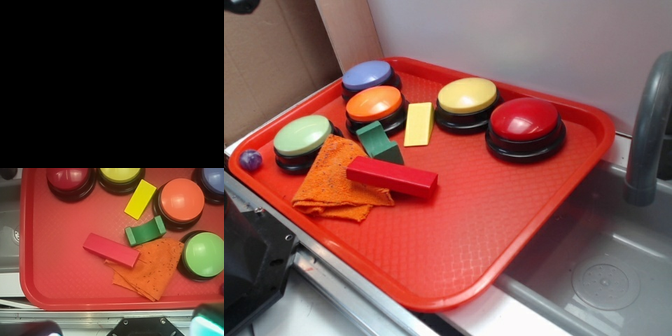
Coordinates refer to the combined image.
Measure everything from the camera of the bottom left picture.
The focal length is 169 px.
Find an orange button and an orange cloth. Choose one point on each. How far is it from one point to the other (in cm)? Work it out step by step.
Orange button: at (181, 200), depth ≈ 25.6 cm
Orange cloth: at (150, 271), depth ≈ 27.0 cm
Gap in the image plane ≈ 12.0 cm
Depth gap = 27.0 - 25.6 = 1.4 cm
Total distance = √(gap in the image plane² + depth gap²) = √(12.0² + 1.4²) = 12.1 cm
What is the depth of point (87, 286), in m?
0.29
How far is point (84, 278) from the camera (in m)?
0.29
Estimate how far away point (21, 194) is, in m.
0.28
